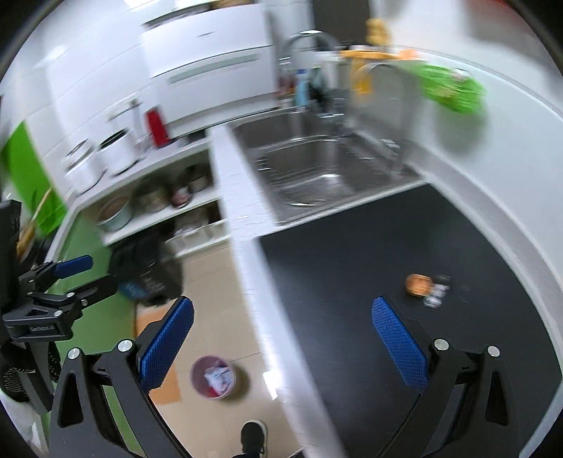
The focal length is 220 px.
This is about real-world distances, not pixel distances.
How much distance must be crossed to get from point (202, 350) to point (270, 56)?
59.15 inches

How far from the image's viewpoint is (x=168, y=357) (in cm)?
7.6

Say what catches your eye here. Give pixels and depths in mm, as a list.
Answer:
- black mat [352,282]: 305 mm

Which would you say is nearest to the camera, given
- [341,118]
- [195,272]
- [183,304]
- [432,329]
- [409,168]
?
[183,304]

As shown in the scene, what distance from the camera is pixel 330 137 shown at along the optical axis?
2.173 feet

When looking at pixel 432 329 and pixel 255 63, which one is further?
pixel 255 63

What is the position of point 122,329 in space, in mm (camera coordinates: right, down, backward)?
(-971, 543, -951)

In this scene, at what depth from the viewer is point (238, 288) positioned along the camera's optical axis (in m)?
1.268

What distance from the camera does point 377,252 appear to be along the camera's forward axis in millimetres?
334

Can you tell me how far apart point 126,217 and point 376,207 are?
139.9 centimetres

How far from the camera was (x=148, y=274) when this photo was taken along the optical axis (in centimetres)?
102.3

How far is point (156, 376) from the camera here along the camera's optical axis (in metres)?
0.063

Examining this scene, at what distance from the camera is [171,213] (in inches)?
45.79

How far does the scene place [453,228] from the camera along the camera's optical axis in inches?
13.49

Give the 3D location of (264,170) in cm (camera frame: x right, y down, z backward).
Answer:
(-5.3, -18.5, -56.3)

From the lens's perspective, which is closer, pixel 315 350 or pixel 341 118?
pixel 315 350

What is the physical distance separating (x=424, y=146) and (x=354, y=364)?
563 millimetres

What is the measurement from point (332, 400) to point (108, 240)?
149.6cm
